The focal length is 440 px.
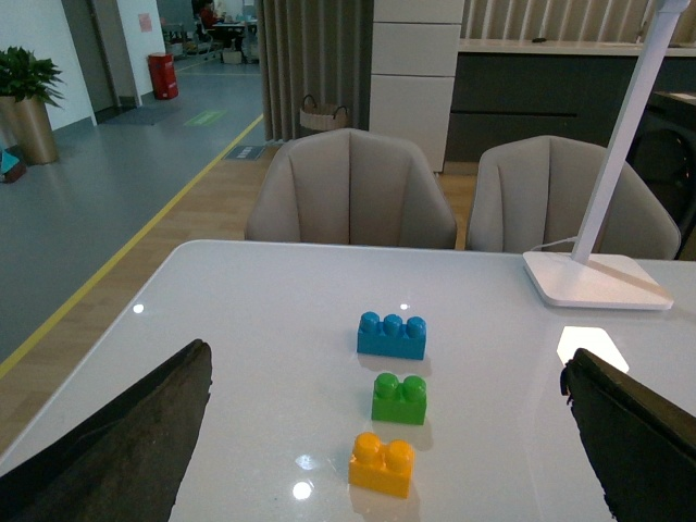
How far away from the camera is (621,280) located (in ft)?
2.565

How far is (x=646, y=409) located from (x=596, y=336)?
0.692m

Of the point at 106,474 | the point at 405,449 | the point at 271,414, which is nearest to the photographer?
the point at 106,474

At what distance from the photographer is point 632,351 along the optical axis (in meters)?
0.647

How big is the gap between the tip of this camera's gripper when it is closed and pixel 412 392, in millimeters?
412

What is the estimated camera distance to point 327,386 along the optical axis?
22.52 inches

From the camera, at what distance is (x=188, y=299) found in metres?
0.744

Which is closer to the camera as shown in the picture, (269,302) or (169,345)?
(169,345)

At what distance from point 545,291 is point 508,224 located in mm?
280

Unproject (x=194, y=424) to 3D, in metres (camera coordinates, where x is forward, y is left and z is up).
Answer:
(0.090, 0.032, -0.033)

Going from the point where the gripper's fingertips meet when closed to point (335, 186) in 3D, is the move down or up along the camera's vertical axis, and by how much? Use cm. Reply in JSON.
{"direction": "up", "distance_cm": 20.5}

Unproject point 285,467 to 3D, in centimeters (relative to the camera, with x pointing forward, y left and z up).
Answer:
(46.9, 6.6, -21.7)

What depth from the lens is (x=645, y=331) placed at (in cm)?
69.0

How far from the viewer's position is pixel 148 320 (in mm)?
696

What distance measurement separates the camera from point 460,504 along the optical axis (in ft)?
1.429

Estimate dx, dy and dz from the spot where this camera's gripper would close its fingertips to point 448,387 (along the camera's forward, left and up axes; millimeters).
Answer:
(470, -125, -138)

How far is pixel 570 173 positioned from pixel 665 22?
0.400m

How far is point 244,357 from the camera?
621mm

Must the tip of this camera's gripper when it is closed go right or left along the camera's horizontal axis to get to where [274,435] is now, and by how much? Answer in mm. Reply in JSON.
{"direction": "left", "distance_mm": 93}

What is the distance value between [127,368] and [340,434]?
317mm

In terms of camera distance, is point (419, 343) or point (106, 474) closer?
point (106, 474)

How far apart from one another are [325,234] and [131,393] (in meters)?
0.960

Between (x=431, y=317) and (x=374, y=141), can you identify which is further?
(x=374, y=141)

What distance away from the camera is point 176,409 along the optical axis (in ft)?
0.269

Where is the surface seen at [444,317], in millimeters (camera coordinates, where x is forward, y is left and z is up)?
(706, -158, -82)

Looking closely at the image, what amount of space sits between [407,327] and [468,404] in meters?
0.124

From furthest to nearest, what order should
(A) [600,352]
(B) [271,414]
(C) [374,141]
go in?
(C) [374,141] → (A) [600,352] → (B) [271,414]
